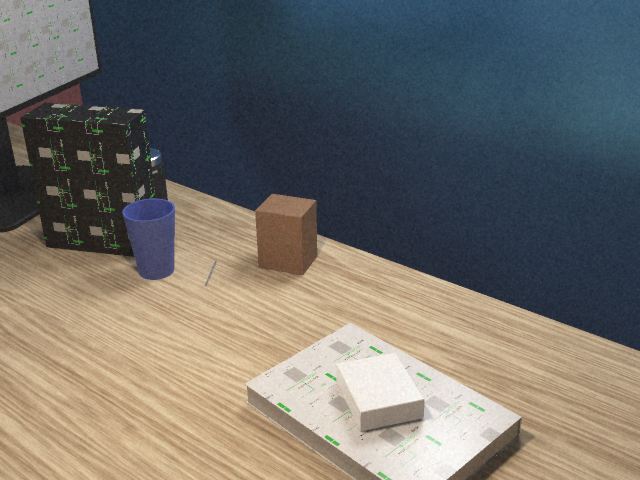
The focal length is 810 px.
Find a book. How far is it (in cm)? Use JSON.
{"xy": [390, 450], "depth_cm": 80.7}
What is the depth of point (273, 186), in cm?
177.2
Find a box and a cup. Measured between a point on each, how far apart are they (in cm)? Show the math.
Box: pixel (88, 173), depth ≈ 116.3 cm
Cup: pixel (152, 236), depth ≈ 111.4 cm
Offset in the image plane ≈ 13.6 cm
Depth offset = 116.3 - 111.4 = 4.9 cm
Straight-line distance = sqrt(offset in the image plane^2 + depth offset^2) = sqrt(13.6^2 + 4.9^2) = 14.5 cm
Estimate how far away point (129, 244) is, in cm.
120.5
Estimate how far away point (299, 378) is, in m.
0.910
